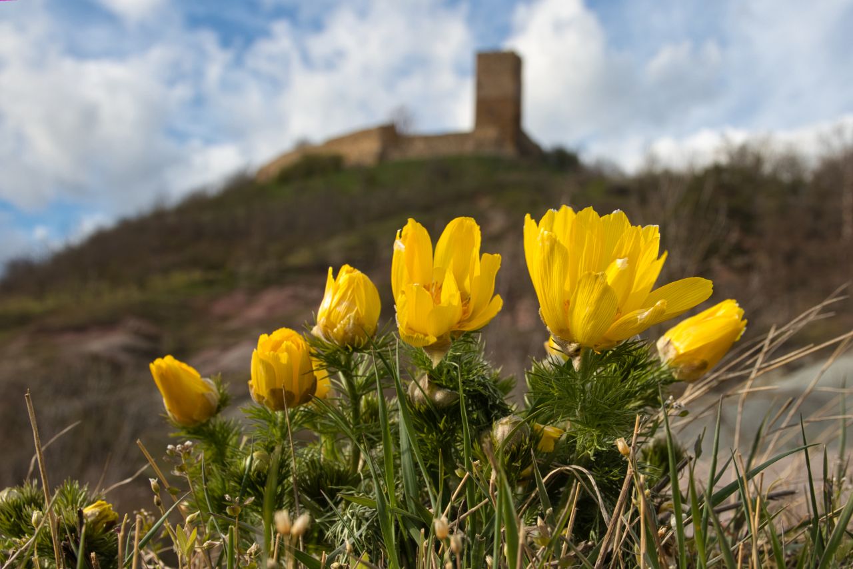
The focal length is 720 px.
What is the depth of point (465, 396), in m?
0.26
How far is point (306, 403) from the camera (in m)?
0.28
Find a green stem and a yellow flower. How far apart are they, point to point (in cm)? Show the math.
Green stem: at (353, 408), depth ≈ 27.9 cm
Yellow flower: at (602, 277), depth ≈ 23.0 cm
Offset across the image ≈ 9.8 cm
Depth offset = 27.9 − 23.0 = 4.9 cm
Total distance = √(offset across the image² + depth offset²) = √(9.8² + 4.9²) = 11.0 cm
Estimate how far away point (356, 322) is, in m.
0.26
